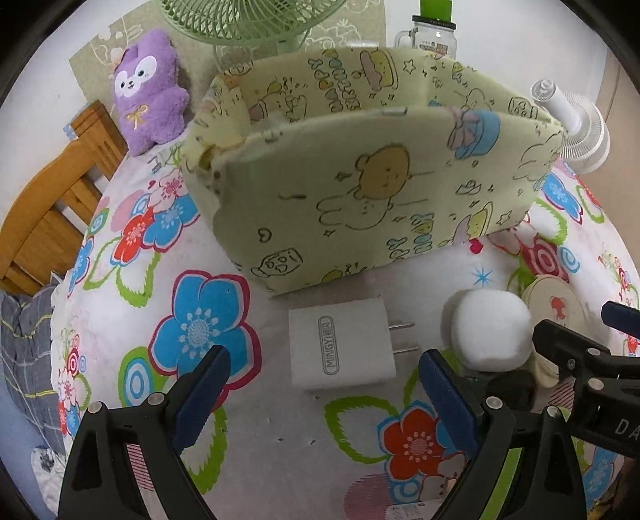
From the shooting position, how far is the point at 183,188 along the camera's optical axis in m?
0.212

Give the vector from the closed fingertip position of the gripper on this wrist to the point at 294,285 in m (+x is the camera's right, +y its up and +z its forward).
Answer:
(-0.015, 0.032, 0.002)

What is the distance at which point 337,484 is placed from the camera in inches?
3.68

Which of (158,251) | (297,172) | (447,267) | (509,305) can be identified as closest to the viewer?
(297,172)

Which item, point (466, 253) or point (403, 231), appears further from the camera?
point (466, 253)

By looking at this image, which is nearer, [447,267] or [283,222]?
[283,222]

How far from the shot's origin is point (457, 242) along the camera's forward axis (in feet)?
0.456

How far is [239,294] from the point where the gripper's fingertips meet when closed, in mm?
61

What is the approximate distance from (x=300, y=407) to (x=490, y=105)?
235mm

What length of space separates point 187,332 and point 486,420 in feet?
0.539

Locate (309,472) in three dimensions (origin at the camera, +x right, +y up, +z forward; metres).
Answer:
(-0.007, -0.099, 0.098)

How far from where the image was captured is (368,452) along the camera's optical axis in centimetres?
10.0

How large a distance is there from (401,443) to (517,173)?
0.498ft

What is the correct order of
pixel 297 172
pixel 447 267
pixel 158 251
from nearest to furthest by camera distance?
pixel 297 172 → pixel 447 267 → pixel 158 251

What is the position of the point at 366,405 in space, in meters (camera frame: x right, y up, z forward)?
(0.022, -0.064, 0.112)

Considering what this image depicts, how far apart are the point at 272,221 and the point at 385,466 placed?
12.6 cm

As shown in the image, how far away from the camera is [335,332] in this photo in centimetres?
10.7

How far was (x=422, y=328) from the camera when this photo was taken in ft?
0.417

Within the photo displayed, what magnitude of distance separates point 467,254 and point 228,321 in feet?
0.528

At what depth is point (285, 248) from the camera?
0.329 feet

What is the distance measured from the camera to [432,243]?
0.131 meters

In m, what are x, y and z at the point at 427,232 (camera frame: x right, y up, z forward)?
(0.055, 0.025, 0.119)

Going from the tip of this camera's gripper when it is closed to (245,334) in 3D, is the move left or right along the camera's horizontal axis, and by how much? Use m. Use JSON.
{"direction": "left", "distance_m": 0.045}

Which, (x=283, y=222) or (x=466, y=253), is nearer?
(x=283, y=222)

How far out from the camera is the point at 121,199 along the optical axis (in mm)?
234

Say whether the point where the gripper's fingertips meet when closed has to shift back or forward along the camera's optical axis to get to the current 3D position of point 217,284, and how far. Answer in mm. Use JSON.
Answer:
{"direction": "forward", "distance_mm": 23}
